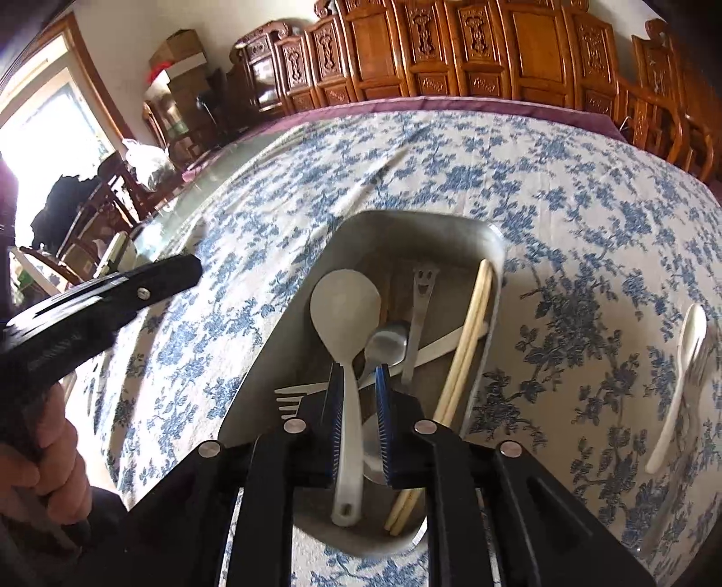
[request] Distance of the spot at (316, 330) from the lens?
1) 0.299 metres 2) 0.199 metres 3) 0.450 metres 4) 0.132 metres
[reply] 2
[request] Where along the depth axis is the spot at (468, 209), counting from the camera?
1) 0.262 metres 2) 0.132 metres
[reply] 1
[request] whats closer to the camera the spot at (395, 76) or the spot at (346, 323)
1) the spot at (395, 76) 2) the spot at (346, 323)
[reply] 2
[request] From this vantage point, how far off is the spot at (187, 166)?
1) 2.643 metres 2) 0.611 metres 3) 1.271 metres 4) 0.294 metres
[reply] 3
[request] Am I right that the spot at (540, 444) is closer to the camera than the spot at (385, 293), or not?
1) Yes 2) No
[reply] 1
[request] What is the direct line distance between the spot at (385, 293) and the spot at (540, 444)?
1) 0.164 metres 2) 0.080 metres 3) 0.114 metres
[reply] 1
